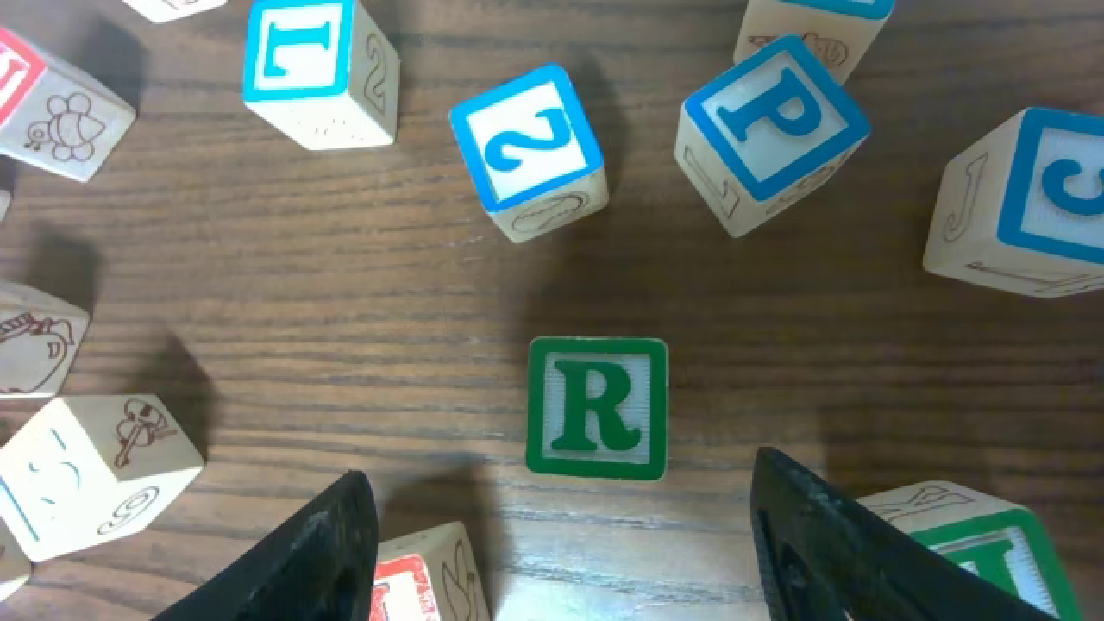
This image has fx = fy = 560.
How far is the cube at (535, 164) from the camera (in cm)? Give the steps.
Real size ≈ 3.8 cm
Edges: (502, 85), (562, 225)
Apparent size = √((562 − 502)² + (225 − 85)²) = 152 px
Distance from the camera = focal length × real size ÷ apparent size = 560 × 3.8 ÷ 152 = 14.0 cm
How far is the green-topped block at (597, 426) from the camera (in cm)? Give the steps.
Real size ≈ 2.9 cm
Edges: (596, 476), (599, 338)
Apparent size = √((599 − 596)² + (476 − 338)²) = 138 px
Distance from the camera = focal length × real size ÷ apparent size = 560 × 2.9 ÷ 138 = 11.8 cm
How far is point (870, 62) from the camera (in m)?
0.151
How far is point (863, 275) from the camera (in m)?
0.144
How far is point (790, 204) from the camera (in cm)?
14.7
